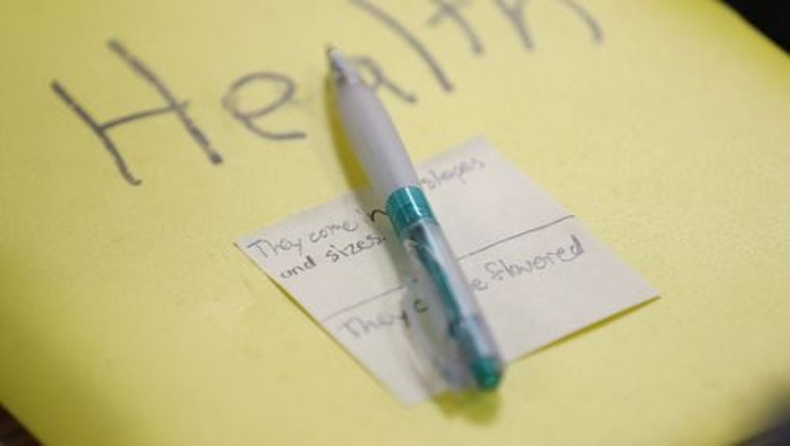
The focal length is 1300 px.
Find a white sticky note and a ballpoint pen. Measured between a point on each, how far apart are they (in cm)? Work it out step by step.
White sticky note: at (490, 253), depth ≈ 40.2 cm
Ballpoint pen: at (416, 225), depth ≈ 39.1 cm
Difference across the image ≈ 2.5 cm
Depth difference = 40.2 − 39.1 = 1.1 cm
Total distance = √(difference across the image² + depth difference²) = √(2.5² + 1.1²) = 2.7 cm
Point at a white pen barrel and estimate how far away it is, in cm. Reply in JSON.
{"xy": [375, 139], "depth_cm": 41.7}
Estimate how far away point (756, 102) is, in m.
0.454
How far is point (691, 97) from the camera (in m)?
0.456
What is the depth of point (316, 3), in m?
0.487
